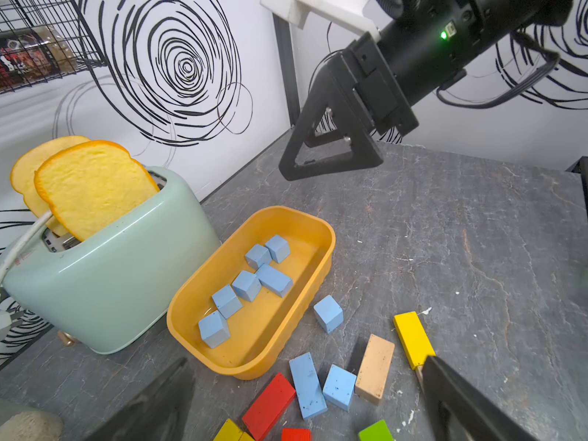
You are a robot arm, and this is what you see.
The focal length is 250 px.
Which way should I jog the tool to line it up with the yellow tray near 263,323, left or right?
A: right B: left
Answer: B: left
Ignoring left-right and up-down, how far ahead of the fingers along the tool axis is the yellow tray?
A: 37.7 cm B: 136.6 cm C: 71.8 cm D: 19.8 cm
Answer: D: 19.8 cm
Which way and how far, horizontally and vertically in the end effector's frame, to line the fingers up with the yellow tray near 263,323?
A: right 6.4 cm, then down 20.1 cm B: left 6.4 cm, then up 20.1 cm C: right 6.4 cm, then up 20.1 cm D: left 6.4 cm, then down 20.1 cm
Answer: D: left 6.4 cm, then down 20.1 cm
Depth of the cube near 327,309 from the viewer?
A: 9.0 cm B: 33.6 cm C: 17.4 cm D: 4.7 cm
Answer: B: 33.6 cm
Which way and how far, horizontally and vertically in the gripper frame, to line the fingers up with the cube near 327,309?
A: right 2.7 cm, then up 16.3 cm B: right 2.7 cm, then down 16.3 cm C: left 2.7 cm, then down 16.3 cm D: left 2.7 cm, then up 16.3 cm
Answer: B: right 2.7 cm, then down 16.3 cm
